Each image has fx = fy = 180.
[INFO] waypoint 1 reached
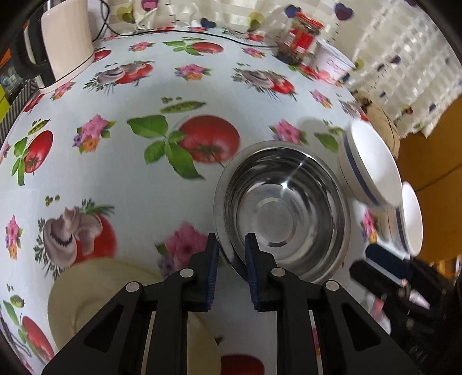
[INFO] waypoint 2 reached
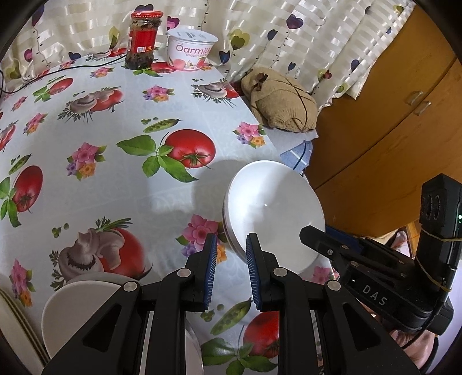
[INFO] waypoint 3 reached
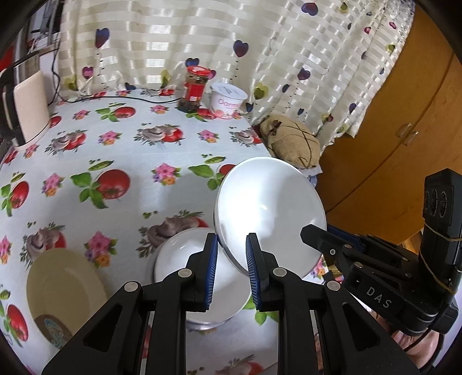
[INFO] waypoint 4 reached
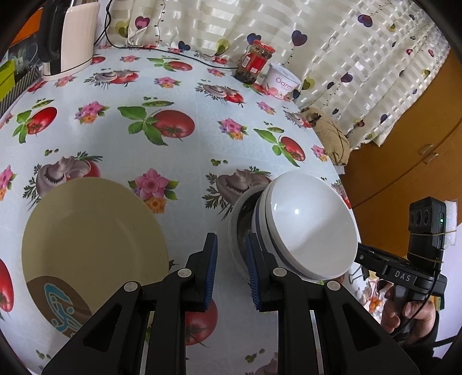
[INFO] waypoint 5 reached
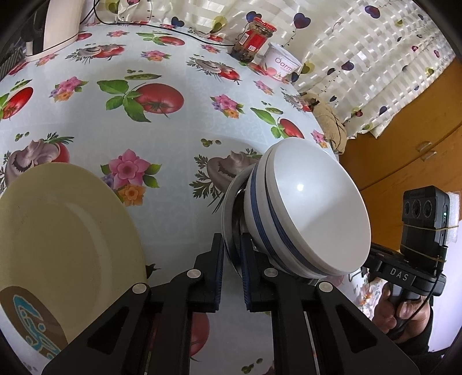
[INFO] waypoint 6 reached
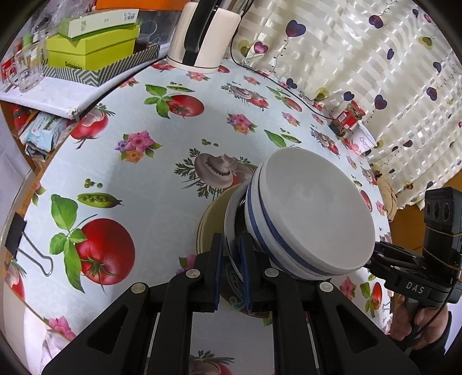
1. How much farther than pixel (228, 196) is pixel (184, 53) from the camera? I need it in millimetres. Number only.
120
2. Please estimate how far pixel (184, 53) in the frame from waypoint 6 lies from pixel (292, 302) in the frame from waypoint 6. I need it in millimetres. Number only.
448
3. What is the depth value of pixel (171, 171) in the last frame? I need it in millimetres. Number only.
204
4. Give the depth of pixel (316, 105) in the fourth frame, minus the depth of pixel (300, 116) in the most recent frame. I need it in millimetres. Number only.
274
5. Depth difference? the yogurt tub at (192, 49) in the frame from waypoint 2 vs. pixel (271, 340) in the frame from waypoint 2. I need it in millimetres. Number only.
118
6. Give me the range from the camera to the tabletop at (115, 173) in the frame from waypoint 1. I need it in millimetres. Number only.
146
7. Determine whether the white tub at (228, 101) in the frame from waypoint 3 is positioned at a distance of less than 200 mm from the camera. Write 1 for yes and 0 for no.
0
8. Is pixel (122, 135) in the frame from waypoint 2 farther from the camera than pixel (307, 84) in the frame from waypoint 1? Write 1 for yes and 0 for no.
0
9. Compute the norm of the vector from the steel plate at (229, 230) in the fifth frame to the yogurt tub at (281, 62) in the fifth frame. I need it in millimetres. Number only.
466
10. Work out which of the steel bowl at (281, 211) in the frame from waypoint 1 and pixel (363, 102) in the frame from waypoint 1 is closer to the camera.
steel bowl at (281, 211) in the frame from waypoint 1
